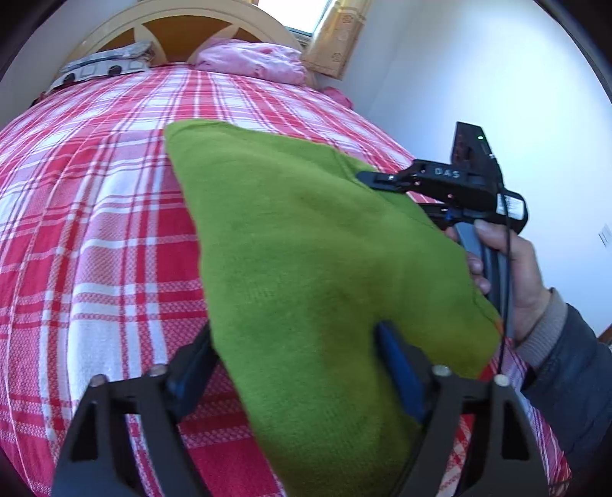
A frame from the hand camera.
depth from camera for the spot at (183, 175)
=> 131 millimetres
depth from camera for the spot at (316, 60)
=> 1123 millimetres
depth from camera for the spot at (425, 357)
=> 79 millimetres
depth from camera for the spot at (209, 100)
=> 376 millimetres
